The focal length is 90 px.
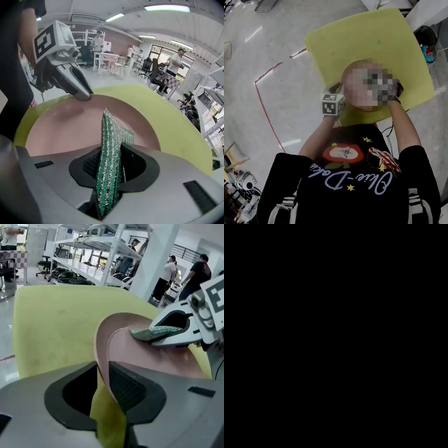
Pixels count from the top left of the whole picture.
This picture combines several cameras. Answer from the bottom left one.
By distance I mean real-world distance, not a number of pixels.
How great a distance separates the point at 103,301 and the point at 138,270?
93.0cm

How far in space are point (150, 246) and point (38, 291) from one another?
1.199m

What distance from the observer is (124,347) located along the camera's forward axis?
0.173 meters

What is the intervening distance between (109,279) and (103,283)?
373 millimetres

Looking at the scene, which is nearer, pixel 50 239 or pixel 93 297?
pixel 93 297

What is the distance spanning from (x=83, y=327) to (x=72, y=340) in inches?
1.83

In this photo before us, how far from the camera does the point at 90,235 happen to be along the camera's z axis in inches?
25.49

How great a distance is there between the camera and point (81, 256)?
14.306 ft

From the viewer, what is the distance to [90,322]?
0.219 metres

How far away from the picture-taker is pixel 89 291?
36.4cm

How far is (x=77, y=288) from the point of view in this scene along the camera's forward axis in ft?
1.142

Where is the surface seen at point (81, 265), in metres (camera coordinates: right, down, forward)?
(-0.510, -1.189, 1.226)

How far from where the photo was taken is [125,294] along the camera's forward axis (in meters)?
0.518

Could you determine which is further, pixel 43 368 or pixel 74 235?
pixel 74 235

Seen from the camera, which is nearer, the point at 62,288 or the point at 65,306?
the point at 65,306

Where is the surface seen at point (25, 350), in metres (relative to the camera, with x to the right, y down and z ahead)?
(-0.129, 0.029, 0.107)

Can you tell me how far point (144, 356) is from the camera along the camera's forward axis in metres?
0.174

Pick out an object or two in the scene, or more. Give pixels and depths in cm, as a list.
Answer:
- pink plate [148,359]: 17.4 cm
